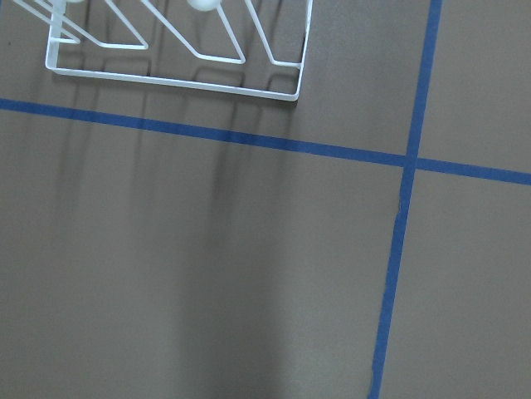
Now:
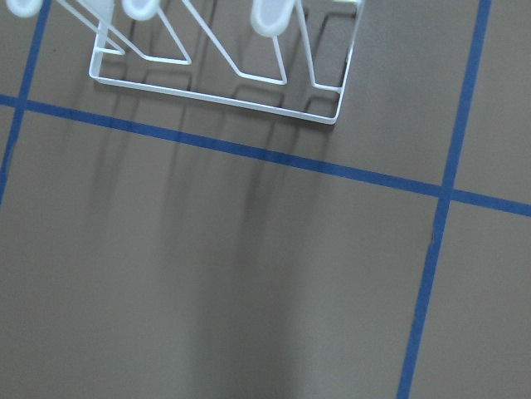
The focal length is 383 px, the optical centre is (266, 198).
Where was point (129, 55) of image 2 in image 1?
[85, 43]
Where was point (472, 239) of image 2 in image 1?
[438, 206]
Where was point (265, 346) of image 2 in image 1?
[242, 325]
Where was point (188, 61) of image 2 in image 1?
[146, 46]
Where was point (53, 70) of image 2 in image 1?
[9, 64]
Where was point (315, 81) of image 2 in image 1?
[274, 58]
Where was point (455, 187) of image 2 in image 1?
[419, 156]
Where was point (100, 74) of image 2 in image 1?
[58, 65]
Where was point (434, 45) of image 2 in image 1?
[391, 14]
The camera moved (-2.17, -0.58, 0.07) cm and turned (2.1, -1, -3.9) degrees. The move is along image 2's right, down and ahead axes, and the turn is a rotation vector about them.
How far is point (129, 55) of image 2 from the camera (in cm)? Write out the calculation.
Match in image 1: (85, 43)
Lens distortion: small
With the camera's turn undone = (85, 43) rotated by (-2.1, 1, 3.9) degrees = (106, 49)
Disparity in x = 106 - 129 = -23 px
Pixels from centre = 106 - 266 = -160 px
Depth = (focal length * move right - pixels from centre * move ahead) / disparity = (383 * (-2.17) - (-160) * 0.07) / (-23) = (-831.11 - (-11.2)) / (-23) = -819.91 / (-23) = 35.6 cm
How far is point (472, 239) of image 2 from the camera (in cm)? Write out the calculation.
Match in image 1: (438, 206)
Lens distortion: small
With the camera's turn undone = (438, 206) rotated by (-2.1, 1, 3.9) degrees = (445, 232)
Disparity in x = 445 - 472 = -27 px
Pixels from centre = 445 - 266 = 179 px
Depth = (focal length * move right - pixels from centre * move ahead) / disparity = (383 * (-2.17) - 179 * 0.07) / (-27) = (-831.11 - 12.53) / (-27) = -843.64 / (-27) = 31.2 cm
